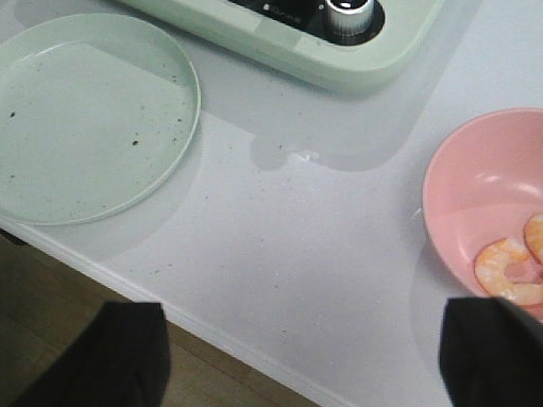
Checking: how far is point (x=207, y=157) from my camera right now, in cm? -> Somewhere near 39 cm.
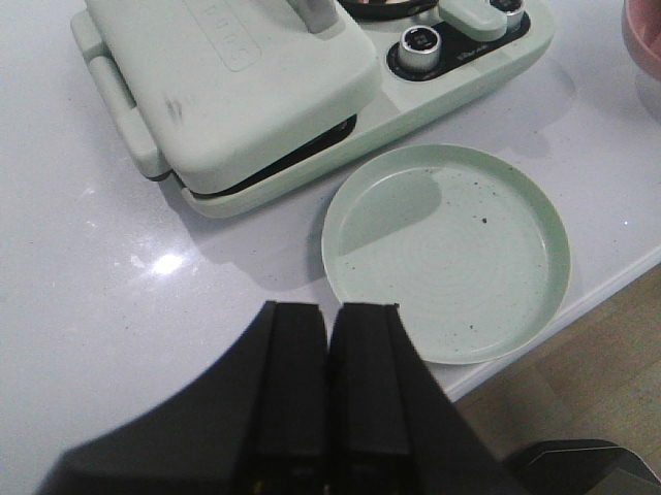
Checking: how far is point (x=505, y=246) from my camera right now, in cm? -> Somewhere near 40 cm.
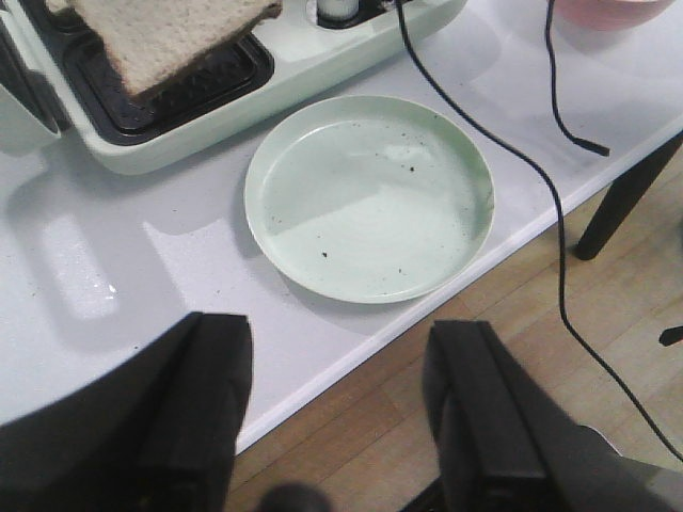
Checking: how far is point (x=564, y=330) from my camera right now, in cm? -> Somewhere near 117 cm.
